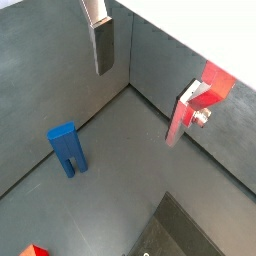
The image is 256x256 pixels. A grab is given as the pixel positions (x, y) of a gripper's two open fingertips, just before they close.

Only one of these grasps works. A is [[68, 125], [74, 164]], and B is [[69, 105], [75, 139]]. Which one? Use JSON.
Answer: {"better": "A", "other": "finger_hits_object"}

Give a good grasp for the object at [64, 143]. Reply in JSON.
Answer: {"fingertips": [[41, 149], [91, 135]]}

